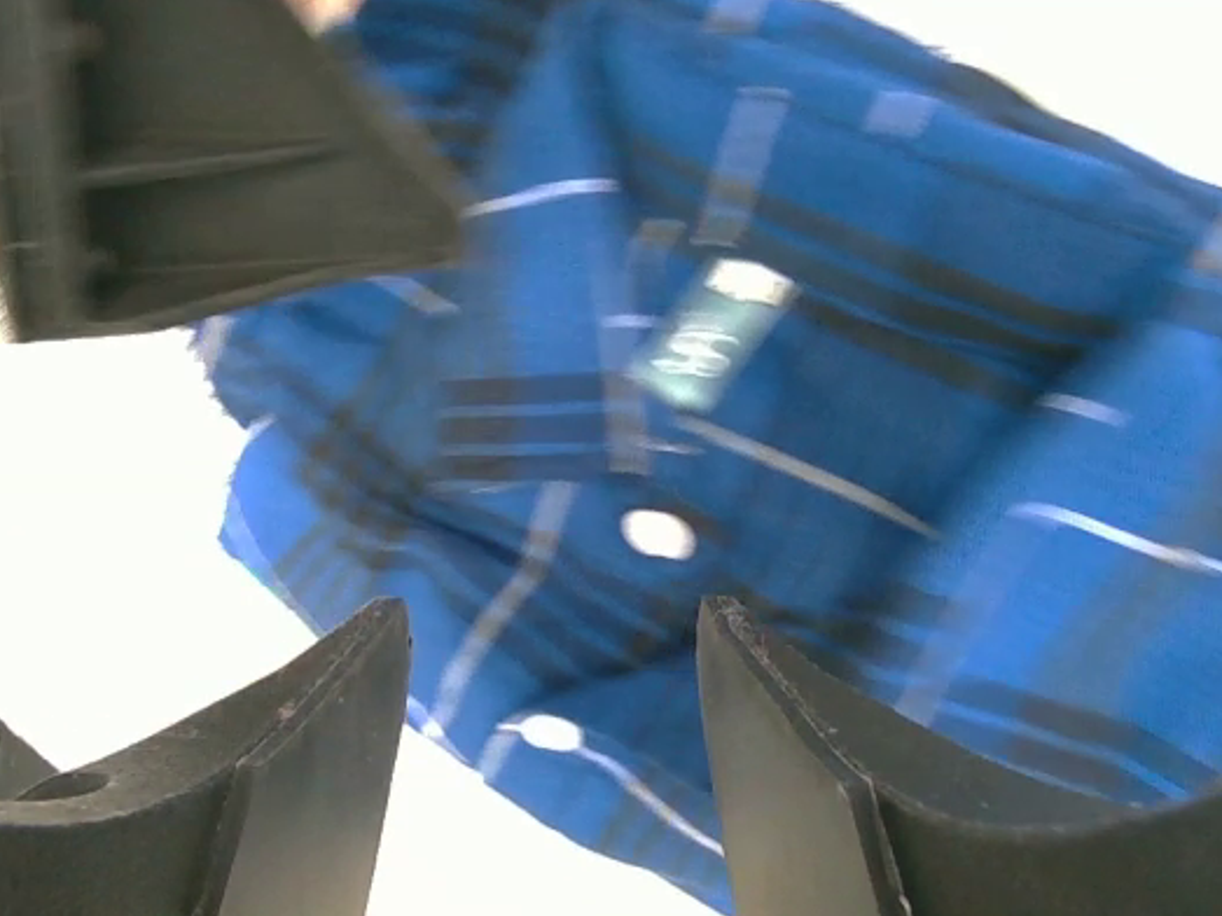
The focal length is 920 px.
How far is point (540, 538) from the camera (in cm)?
23.4
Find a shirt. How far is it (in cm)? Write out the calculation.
Location: (863, 400)
Edge pixels: (609, 856), (961, 63)
Span in the image = √((961 − 609)² + (856 − 63)²) = 868 px
True span ≈ 21.0 cm
Distance from the camera = focal length × true span ÷ span in the image = 920 × 21.0 ÷ 868 = 22.3 cm
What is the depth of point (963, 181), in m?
0.182
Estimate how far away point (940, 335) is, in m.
0.198
